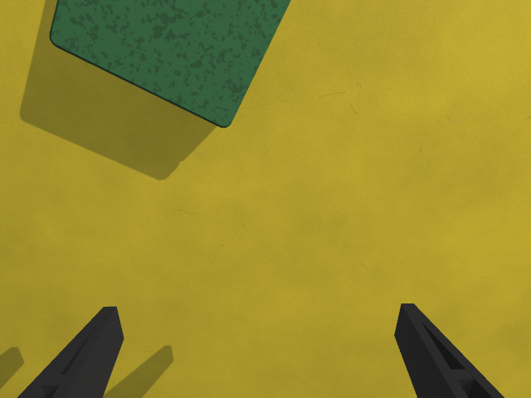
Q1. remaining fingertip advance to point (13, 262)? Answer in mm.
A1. Approximately 73 millimeters

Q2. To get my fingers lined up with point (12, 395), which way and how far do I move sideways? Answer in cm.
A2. Left 15.0 centimeters

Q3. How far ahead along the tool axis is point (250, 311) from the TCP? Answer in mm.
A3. Approximately 74 millimeters

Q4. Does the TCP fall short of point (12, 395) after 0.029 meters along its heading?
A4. Yep

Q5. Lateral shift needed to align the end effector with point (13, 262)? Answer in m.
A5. Left 0.120 meters

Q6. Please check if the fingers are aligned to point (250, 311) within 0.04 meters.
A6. Nope

